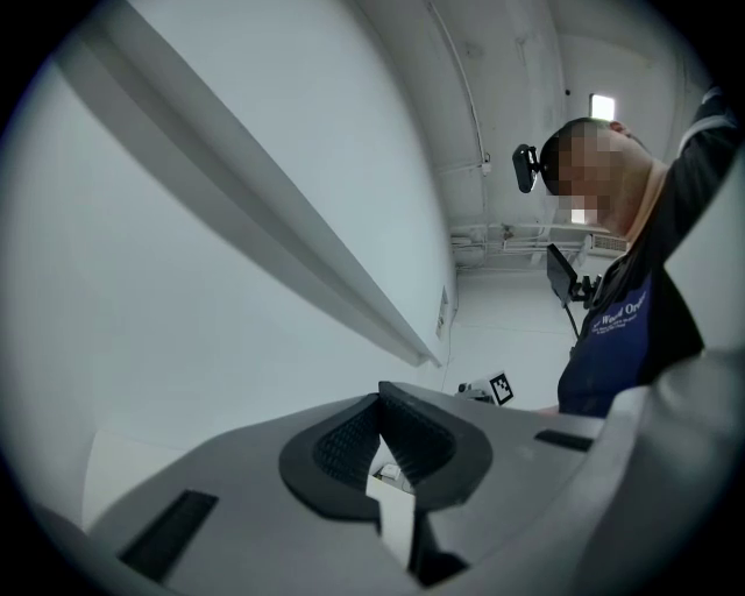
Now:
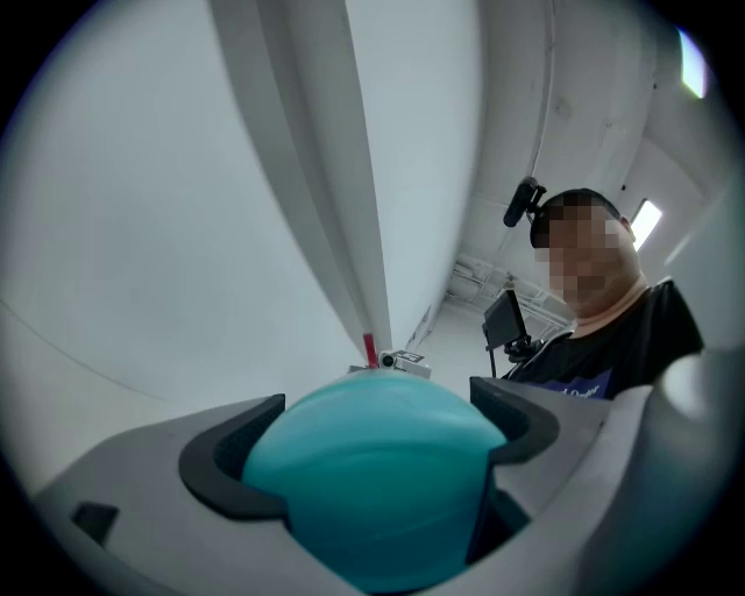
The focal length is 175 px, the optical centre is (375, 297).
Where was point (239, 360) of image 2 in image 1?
[298, 399]
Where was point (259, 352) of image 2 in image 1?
[311, 388]
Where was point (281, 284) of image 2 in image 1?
[306, 332]
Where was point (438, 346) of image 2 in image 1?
[471, 319]
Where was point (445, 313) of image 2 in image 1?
[463, 286]
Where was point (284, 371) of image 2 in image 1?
[337, 396]
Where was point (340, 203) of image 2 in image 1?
[321, 253]
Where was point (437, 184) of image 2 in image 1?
[392, 191]
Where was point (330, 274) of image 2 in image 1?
[339, 307]
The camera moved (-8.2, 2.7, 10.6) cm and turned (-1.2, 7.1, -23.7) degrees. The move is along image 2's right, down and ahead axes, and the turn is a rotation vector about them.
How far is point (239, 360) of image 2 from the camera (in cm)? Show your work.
Same point in image 1: (298, 399)
Lens distortion: too large to triangulate
Depth ≈ 41.8 cm
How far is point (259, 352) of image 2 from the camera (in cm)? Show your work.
Same point in image 1: (311, 388)
Lens distortion: too large to triangulate
Depth ≈ 47.1 cm
